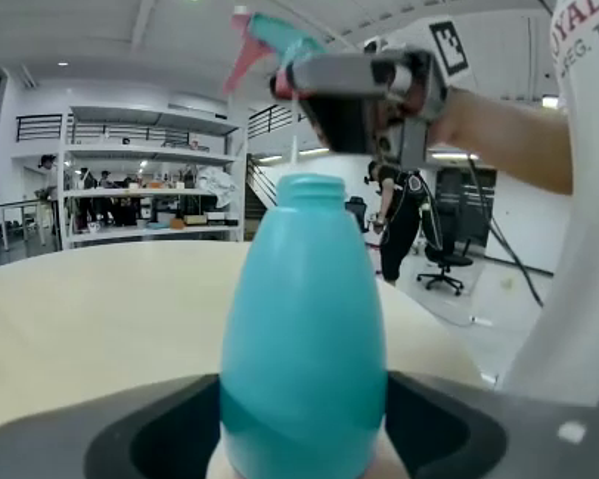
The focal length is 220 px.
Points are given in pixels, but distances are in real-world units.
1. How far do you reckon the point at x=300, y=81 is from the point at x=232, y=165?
about 315.4 centimetres
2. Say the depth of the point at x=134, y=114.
about 192.2 centimetres
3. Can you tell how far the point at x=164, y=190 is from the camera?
about 215.0 centimetres
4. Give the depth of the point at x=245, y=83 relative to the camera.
about 300.3 centimetres
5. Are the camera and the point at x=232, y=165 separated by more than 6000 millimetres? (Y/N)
N
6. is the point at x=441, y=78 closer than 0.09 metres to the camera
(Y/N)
N
